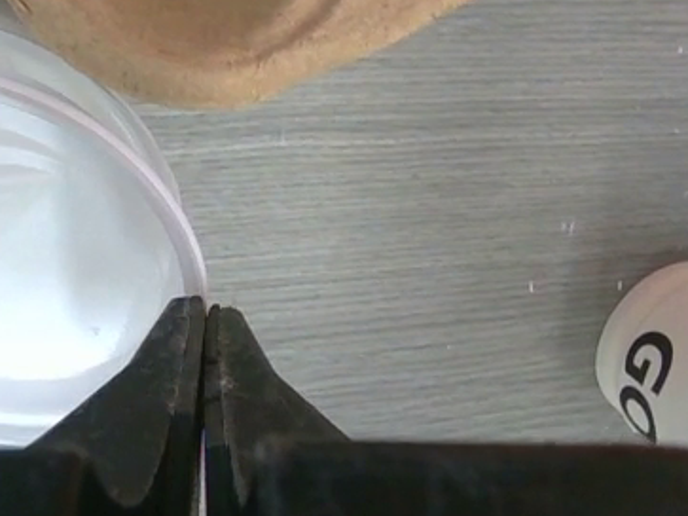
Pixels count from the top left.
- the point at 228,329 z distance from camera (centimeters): 12.4
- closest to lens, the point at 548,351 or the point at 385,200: point at 385,200
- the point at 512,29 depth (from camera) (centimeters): 24.2
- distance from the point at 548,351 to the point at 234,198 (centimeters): 12.8
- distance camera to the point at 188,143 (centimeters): 21.5
